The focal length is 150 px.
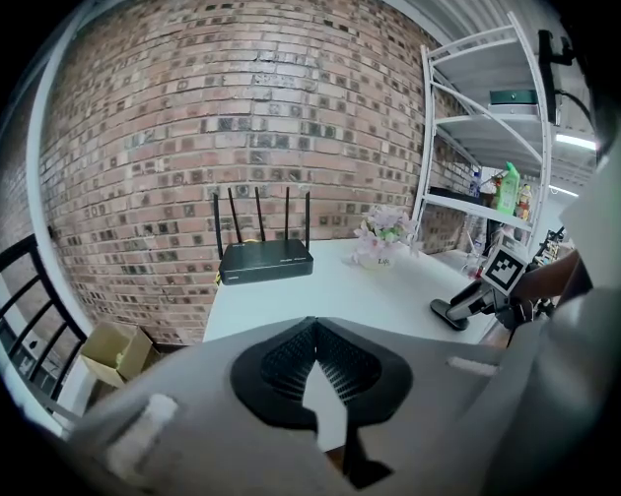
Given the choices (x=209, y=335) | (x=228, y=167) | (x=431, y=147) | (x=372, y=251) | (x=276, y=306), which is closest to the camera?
(x=209, y=335)

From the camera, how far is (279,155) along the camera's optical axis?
0.484 metres

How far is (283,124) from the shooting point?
1.439 ft

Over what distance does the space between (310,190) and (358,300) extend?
0.441 metres

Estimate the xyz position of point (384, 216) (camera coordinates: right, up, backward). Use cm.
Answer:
(21.1, 9.1, -39.1)

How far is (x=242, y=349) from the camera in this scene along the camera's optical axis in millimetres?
64

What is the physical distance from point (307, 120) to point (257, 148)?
0.212m

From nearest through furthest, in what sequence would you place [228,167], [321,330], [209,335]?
[321,330] < [209,335] < [228,167]

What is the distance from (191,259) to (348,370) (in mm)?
701

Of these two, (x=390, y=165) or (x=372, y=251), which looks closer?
(x=372, y=251)

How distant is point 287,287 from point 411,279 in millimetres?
376

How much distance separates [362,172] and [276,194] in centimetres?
38.4

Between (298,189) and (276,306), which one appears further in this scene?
(298,189)

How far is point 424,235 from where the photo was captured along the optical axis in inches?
35.07

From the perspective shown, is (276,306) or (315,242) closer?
(276,306)

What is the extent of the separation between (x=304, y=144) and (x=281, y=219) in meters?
0.307

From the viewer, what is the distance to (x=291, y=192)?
0.552 m

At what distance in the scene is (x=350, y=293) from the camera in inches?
13.96

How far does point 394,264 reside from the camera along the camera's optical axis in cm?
49.8

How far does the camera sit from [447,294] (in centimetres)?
33.4

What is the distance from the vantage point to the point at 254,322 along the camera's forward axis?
0.261 m

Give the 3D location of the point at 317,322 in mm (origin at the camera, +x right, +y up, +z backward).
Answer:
(5, -53, -100)

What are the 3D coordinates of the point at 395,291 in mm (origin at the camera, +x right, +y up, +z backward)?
(228, -119, -359)
